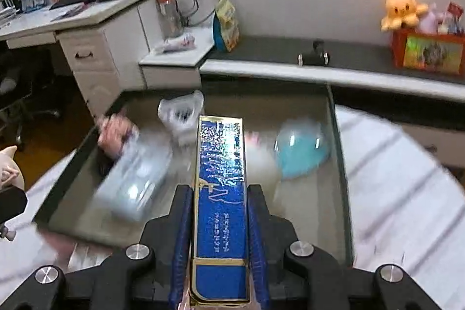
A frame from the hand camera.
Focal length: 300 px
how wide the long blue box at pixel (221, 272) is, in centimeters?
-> 1.8 cm
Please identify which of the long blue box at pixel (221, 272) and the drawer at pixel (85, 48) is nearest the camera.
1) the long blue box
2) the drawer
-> 1
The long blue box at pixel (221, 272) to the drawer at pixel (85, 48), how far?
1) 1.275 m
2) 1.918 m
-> 1
